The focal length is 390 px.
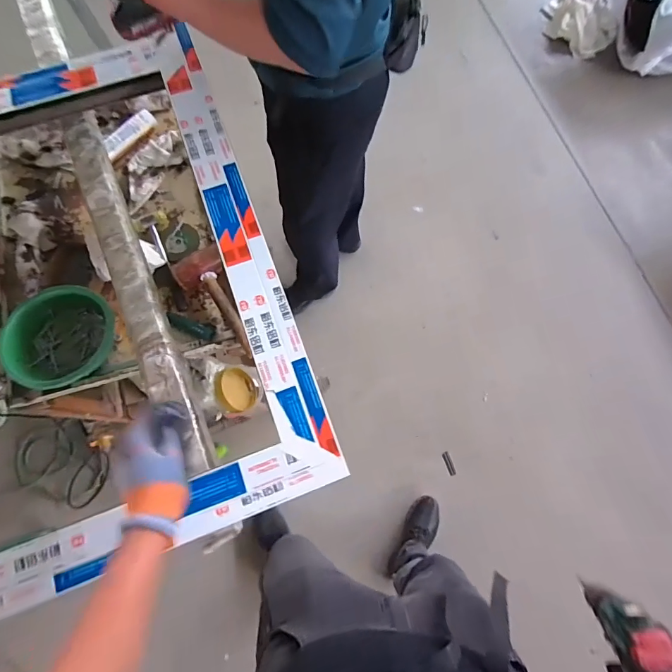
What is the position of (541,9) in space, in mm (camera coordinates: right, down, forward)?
(1056, -1673, 1940)

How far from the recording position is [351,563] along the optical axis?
1.442 m

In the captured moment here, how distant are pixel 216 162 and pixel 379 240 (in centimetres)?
132.1

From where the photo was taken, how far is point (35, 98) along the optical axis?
2.486ft

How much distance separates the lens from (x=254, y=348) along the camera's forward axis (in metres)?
0.614

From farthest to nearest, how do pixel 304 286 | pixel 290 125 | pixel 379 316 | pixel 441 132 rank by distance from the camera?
pixel 379 316, pixel 441 132, pixel 304 286, pixel 290 125

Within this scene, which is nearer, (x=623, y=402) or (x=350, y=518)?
(x=350, y=518)

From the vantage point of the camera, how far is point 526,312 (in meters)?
1.947

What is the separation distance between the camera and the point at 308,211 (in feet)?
3.265

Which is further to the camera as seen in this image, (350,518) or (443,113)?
(443,113)

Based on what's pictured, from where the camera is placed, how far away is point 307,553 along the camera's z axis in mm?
727

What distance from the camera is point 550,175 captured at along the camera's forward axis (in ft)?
5.565

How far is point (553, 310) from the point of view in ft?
6.080

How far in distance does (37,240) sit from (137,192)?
256 millimetres

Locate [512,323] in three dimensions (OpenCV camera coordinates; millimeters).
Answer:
(921, -68, 2025)

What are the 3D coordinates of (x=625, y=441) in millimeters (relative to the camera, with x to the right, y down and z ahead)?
(1279, 461, 1712)

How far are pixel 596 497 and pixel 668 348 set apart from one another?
2.495 feet

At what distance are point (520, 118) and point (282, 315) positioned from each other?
1731mm

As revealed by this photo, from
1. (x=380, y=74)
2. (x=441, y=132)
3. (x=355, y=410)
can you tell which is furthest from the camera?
(x=441, y=132)

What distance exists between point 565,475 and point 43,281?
2.234m

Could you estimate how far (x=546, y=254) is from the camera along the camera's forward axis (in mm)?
1774

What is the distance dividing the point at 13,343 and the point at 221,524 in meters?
0.657

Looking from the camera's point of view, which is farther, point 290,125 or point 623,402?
point 623,402
